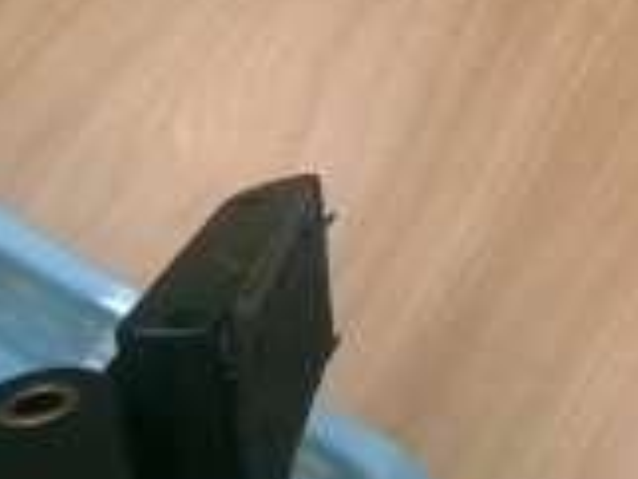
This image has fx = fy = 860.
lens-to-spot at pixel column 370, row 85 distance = 26.5 cm
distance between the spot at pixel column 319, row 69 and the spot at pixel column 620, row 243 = 10.5 cm
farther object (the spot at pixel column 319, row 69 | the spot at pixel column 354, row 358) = The spot at pixel column 319, row 69
